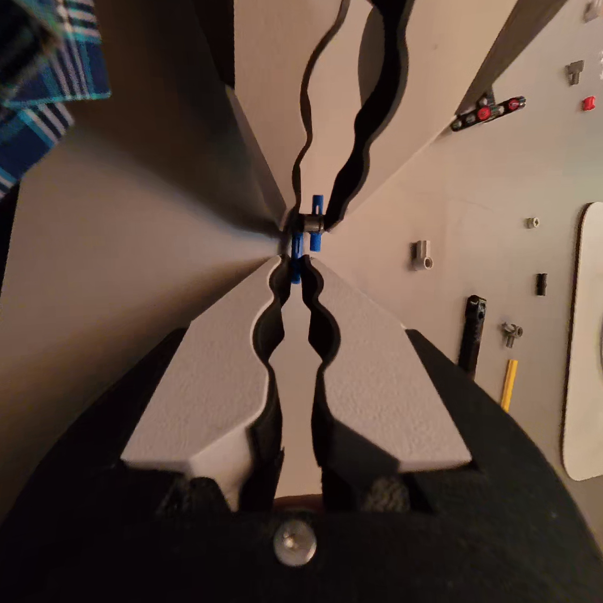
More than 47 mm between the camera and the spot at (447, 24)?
Yep
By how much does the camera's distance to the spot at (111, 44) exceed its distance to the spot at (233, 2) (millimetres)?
Approximately 41 mm
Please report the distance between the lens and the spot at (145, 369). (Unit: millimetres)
Approximately 82 mm
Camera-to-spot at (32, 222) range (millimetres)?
Approximately 112 mm
